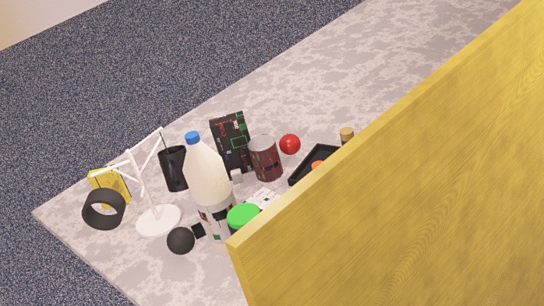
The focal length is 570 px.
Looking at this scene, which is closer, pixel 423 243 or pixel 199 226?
pixel 423 243

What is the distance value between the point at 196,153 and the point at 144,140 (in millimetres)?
208

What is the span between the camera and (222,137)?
1499mm

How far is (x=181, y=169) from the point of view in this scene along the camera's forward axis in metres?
1.372

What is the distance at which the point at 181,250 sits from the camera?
1.315 metres

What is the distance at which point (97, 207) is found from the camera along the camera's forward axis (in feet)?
5.236

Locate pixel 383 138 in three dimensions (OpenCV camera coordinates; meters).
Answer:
(0.153, -0.019, 0.777)

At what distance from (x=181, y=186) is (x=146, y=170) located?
35.3 cm

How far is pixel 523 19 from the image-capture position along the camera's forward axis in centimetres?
97.1

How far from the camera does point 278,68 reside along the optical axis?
2.067m

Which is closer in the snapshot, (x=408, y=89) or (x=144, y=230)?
(x=144, y=230)

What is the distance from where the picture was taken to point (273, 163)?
1.482 m

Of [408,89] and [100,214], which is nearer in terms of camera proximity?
[100,214]

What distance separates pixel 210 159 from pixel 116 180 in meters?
0.399

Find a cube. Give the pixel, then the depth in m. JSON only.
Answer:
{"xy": [198, 230], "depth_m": 1.374}

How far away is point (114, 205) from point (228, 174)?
356 mm

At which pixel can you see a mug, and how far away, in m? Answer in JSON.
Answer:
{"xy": [174, 167], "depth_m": 1.366}

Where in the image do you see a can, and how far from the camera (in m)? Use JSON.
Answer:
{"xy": [265, 158], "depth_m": 1.464}

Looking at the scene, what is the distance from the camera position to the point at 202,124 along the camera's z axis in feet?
6.073

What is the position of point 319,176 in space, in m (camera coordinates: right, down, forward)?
(0.060, 0.029, 0.707)
